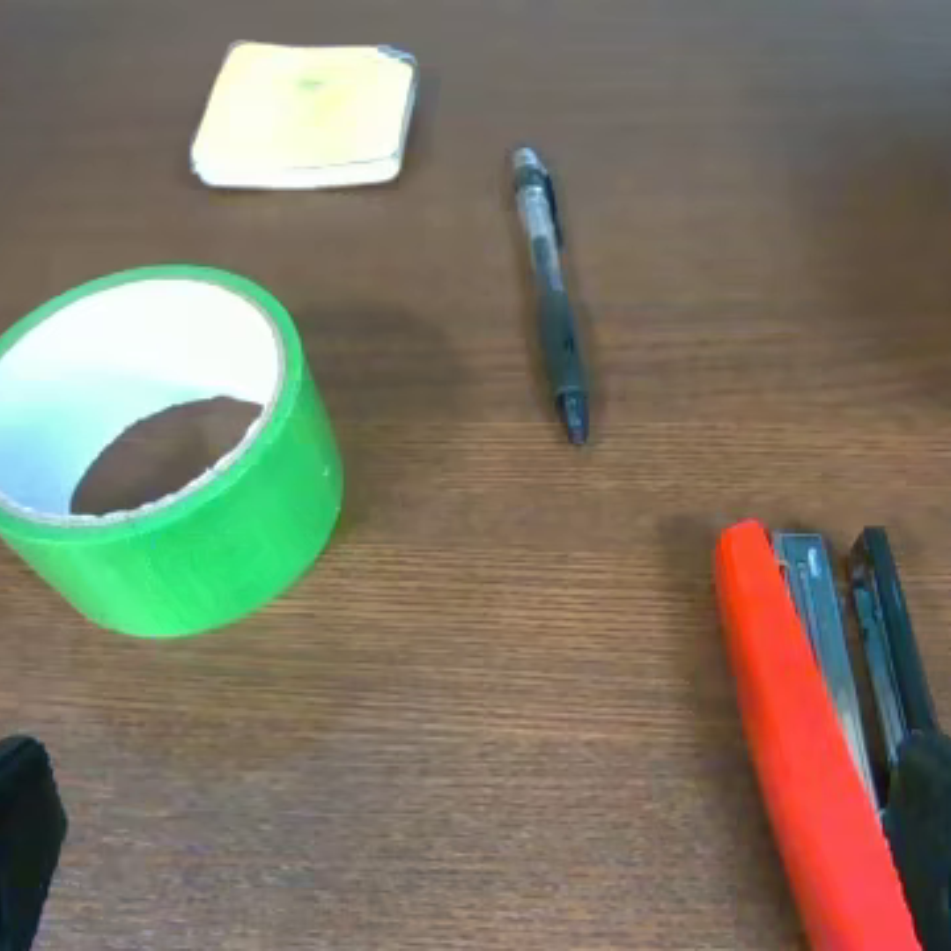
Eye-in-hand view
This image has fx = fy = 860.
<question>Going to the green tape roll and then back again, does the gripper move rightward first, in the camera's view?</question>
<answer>no</answer>
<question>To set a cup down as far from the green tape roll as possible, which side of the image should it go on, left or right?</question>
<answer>right</answer>
